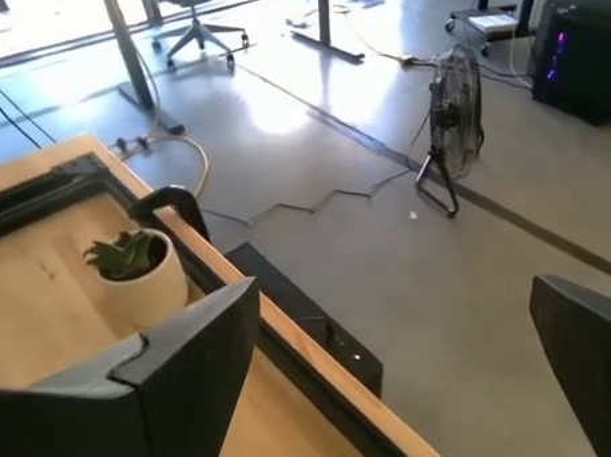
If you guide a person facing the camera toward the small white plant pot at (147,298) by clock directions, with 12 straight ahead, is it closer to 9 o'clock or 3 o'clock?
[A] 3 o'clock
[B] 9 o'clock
[A]
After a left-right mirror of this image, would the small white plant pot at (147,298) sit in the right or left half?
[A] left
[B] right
[B]
